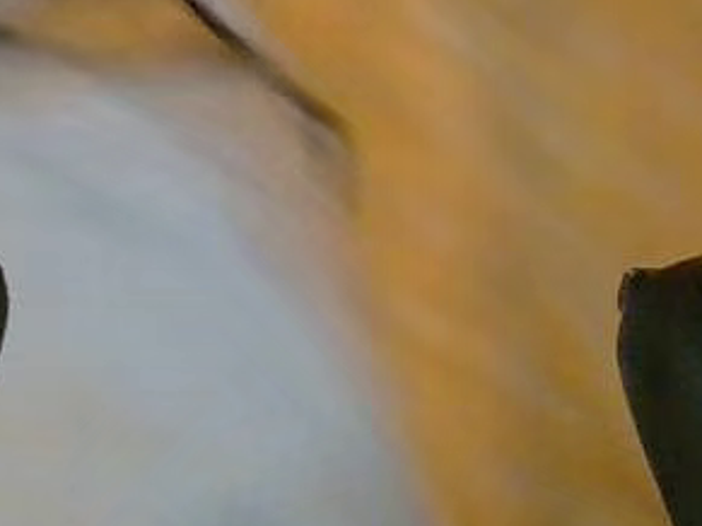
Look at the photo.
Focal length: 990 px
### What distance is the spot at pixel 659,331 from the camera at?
3.9 inches.

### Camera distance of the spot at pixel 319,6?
11.1 inches.

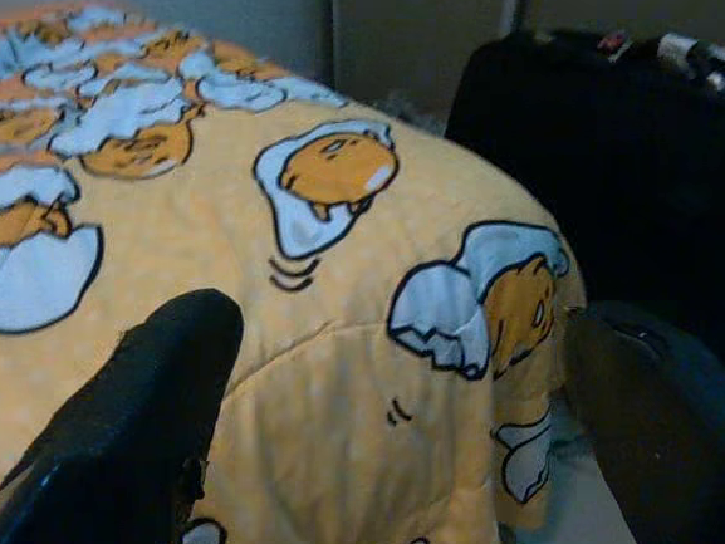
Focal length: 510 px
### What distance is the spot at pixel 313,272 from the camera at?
16.9 inches.

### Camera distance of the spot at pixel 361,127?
24.2 inches.

